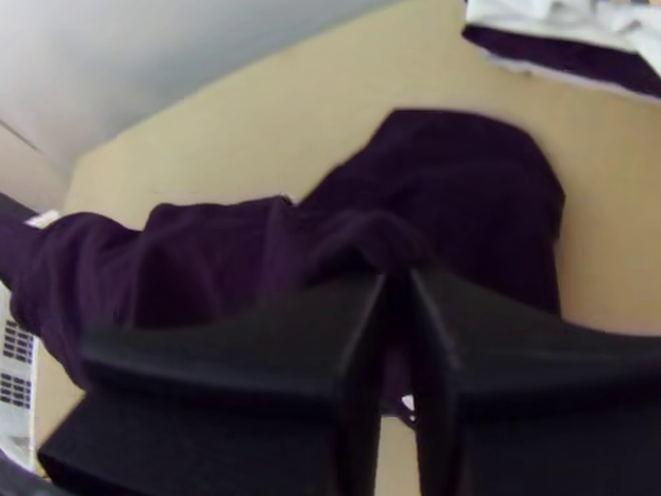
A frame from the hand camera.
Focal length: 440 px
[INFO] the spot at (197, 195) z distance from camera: 560 mm
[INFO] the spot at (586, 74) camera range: 294 mm
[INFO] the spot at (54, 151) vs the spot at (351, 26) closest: the spot at (351, 26)
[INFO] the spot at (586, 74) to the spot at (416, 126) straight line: 161 mm
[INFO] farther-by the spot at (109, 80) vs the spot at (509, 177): 506 mm
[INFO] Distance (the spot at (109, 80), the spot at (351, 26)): 584 mm
